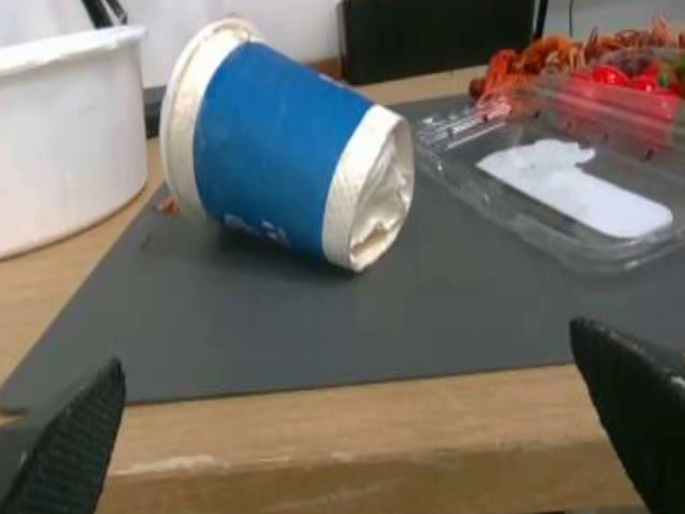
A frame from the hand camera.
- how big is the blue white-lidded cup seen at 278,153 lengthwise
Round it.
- 13 centimetres
